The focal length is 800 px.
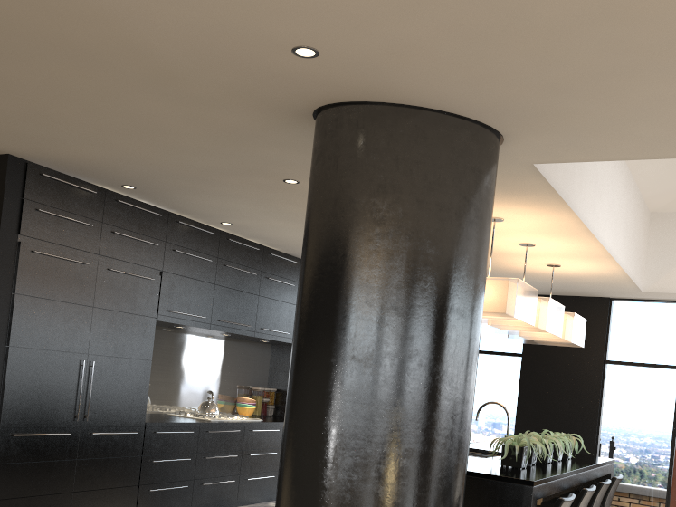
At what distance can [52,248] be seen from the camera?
211 inches

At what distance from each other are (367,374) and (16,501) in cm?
300

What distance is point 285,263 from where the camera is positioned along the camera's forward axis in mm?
8037

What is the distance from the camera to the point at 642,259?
8.17m

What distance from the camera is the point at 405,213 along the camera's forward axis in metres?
3.49

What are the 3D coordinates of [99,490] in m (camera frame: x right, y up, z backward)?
(-1.77, -1.75, -5.70)

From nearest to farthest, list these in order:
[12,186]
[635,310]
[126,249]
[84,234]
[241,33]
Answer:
[241,33] → [12,186] → [84,234] → [126,249] → [635,310]

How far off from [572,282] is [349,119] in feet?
16.9

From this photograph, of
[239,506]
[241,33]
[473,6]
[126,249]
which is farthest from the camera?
[239,506]

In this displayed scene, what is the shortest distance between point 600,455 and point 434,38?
7042 millimetres

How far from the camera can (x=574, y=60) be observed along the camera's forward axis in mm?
2955

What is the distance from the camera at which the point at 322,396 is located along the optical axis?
3385mm

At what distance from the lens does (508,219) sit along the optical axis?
558 cm

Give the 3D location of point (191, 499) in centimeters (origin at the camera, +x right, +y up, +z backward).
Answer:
(-127, -212, -668)

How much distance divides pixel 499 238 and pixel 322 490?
341 centimetres

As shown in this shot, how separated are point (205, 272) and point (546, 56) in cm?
442

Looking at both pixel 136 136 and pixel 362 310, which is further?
pixel 136 136

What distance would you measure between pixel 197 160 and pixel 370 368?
2013mm

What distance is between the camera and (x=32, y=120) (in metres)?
4.31

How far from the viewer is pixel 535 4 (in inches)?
102

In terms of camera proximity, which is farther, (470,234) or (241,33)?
(470,234)

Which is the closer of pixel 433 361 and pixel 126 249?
pixel 433 361

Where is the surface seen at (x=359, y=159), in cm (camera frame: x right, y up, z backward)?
(9, 40, -353)
